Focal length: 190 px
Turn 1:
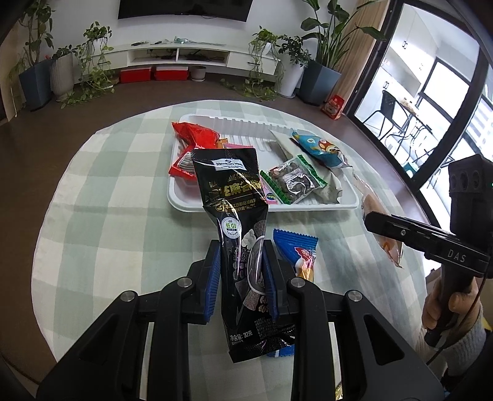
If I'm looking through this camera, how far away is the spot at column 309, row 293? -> 6.7 centimeters.
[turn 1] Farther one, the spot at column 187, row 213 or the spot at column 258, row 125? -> The spot at column 258, row 125.
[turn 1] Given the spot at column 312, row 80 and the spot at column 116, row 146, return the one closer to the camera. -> The spot at column 116, row 146.
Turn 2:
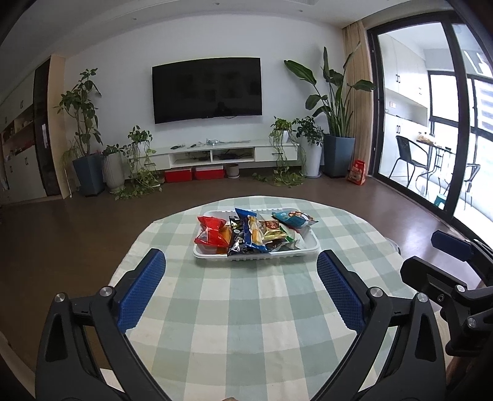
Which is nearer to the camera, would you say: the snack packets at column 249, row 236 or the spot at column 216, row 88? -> The snack packets at column 249, row 236.
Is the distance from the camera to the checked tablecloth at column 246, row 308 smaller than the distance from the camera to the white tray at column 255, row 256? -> Yes.
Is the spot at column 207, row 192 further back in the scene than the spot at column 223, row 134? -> No.
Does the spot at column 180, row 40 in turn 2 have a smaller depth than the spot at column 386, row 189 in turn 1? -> No.
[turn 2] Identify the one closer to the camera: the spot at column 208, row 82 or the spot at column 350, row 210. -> The spot at column 350, row 210.
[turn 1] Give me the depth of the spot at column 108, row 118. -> 106.5 centimeters.
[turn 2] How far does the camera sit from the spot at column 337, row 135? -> 229.8 centimeters.
